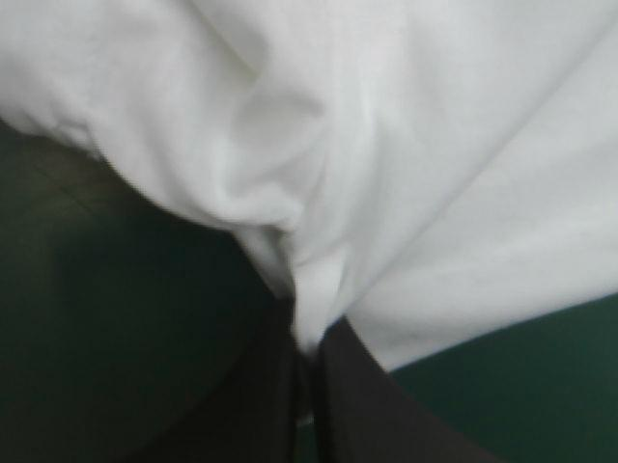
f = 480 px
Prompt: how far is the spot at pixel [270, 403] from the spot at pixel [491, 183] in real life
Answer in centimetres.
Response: 6.5 cm

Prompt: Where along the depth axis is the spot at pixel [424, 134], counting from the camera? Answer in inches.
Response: 3.7 in

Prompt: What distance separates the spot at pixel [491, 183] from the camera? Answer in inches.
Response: 4.1 in

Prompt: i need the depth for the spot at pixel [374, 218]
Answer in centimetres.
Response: 9.8 cm

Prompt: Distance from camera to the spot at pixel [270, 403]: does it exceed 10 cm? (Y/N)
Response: N

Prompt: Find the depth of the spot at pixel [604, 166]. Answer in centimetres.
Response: 10.7 cm

